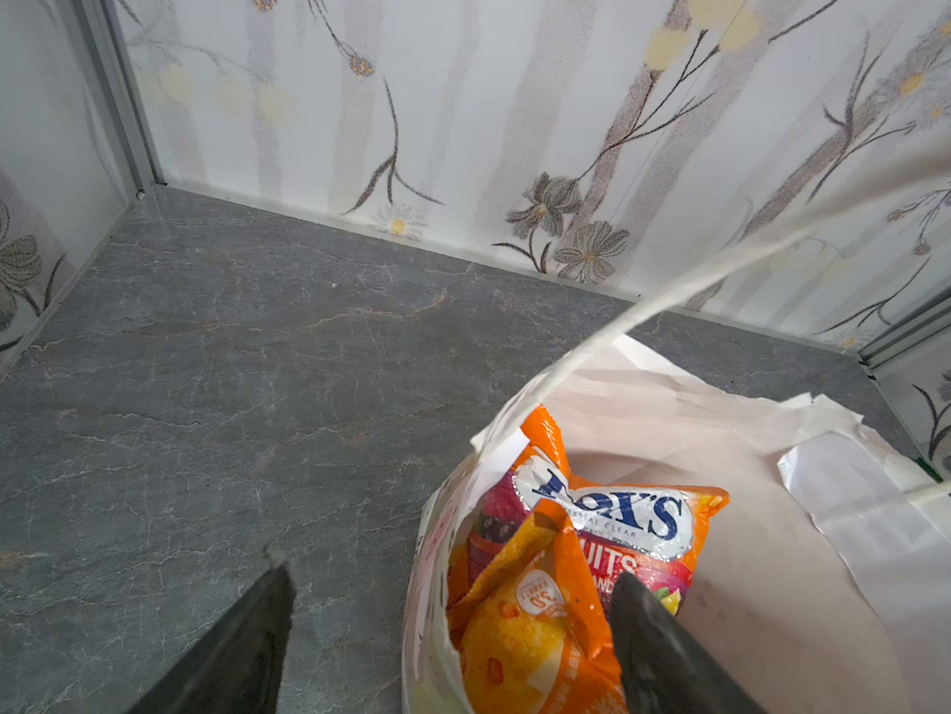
Input: what sideways move puts the gripper in line with the orange-yellow packet at [530, 627] (centimetres)?
Output: Something like 2.7 cm to the right.
Input: Determine if the end effector, advanced 6 cm along its pointing direction, would still be short of the orange-yellow packet at [530, 627].
Output: Nope
Input: Vertical offset of the orange-yellow packet at [530, 627] w.r.t. gripper axis, tool frame. (in centimetres)
Output: Go 5.1 cm down.
